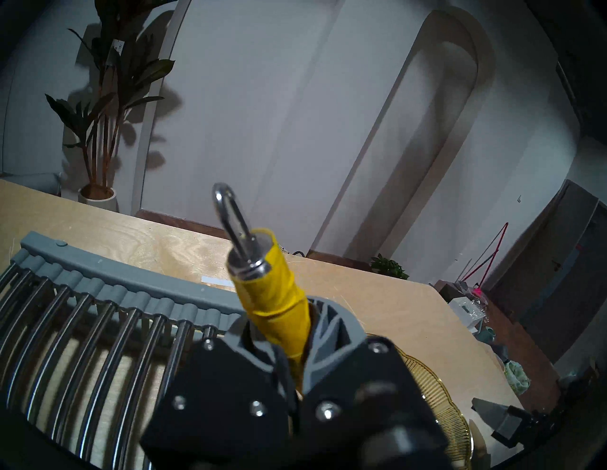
(1) How far off is the spot at (167, 72) from whoever took this picture? Answer in metres. Just the number.
Solution: 1.00
(2) Between the spot at (178, 298) and the spot at (428, 333), what's the distance? Answer in metres. Just the number.
Solution: 0.42
(3) Estimate the camera's range to the spot at (315, 121). Answer in metres. Just the number.
Solution: 1.36
